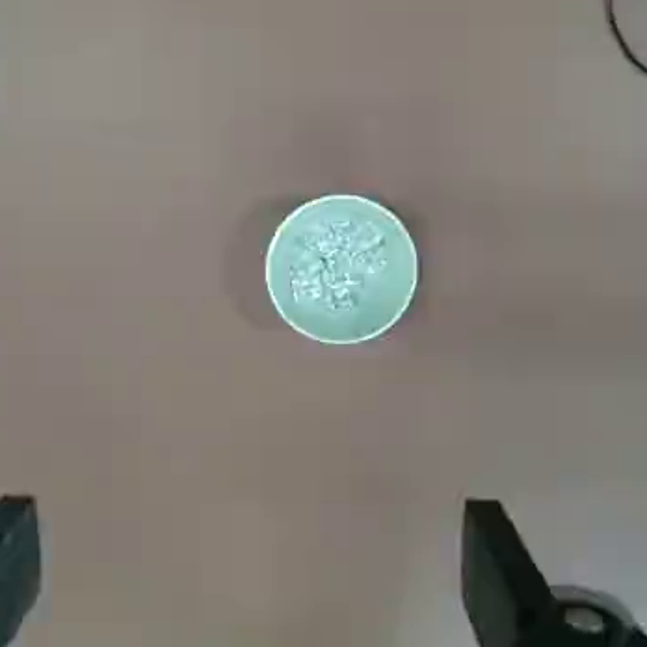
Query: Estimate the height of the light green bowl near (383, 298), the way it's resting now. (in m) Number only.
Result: 0.037
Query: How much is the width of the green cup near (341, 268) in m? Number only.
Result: 0.123
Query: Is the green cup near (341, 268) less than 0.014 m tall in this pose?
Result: no
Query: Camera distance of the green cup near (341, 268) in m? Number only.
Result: 0.611
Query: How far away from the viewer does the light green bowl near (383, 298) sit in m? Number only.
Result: 0.612
